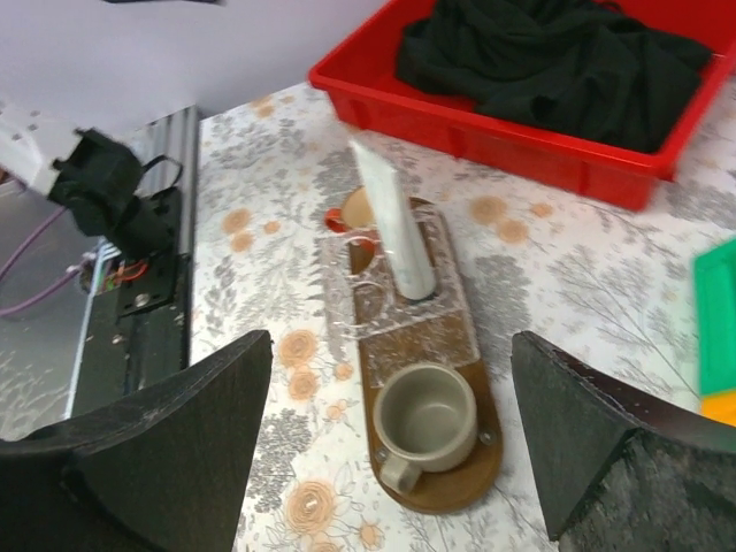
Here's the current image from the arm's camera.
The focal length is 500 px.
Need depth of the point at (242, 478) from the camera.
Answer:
124 millimetres
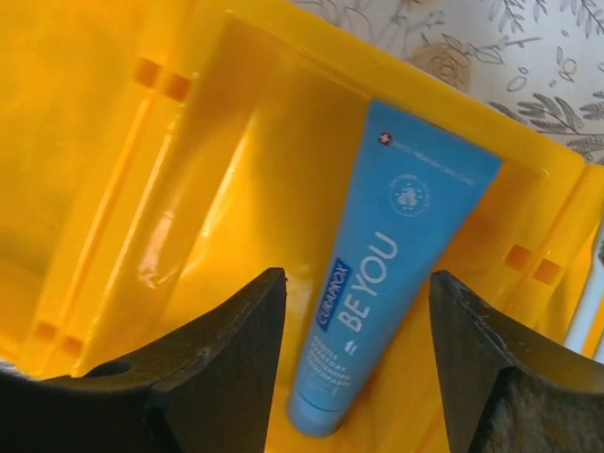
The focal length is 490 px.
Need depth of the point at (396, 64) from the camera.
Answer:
134 millimetres
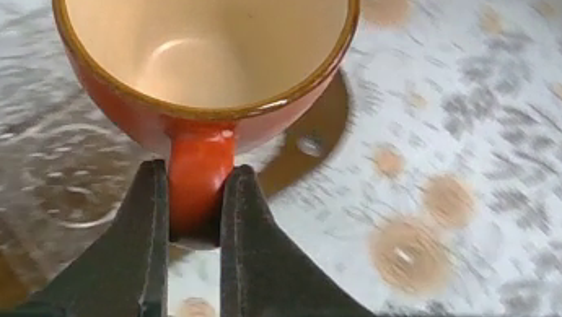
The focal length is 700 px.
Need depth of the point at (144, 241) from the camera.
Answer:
99 millimetres
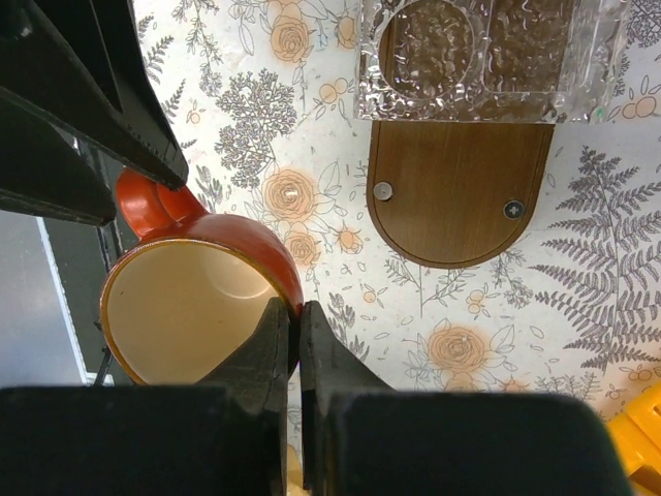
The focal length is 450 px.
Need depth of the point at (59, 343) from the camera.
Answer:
441 millimetres
